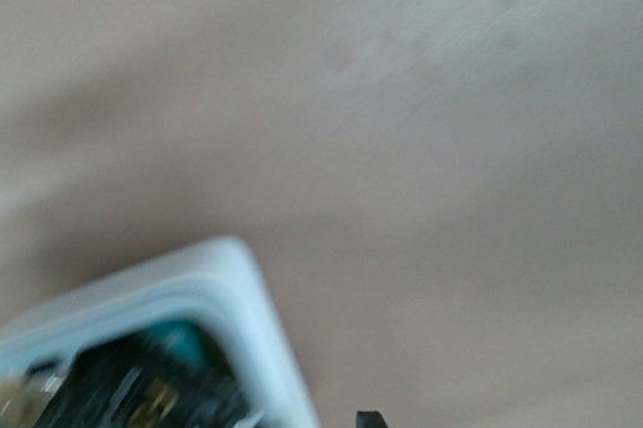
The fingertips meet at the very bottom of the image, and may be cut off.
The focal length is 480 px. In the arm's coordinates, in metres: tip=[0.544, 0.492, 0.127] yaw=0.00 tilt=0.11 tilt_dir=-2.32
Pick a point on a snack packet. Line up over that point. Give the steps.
Snack packet: pixel (143, 427)
Going straight down, the gripper lands at: (222, 415)
Gap right in the image ~ -0.027 m
Gap up in the image ~ -0.003 m
Image right, in the arm's axes = (cos(yaw), sin(yaw)) = (cos(0.00), sin(0.00)) = (1.000, 0.000)
Image up, in the arm's axes = (-sin(yaw), cos(yaw)) = (0.000, 1.000)
Move = gap right * image right + gap up * image up = -0.027 * (1.000, 0.000) + (-0.003) * (0.000, 1.000) = (-0.027, -0.003) m
New position = tip + move = (0.544, 0.492) + (-0.027, -0.003) = (0.517, 0.489) m
Length of the move = sqrt((-0.027)**2 + (-0.003)**2) = 0.027 m
Lined up before moving (within 0.02 m)? 0.027 >= 0.02, so no
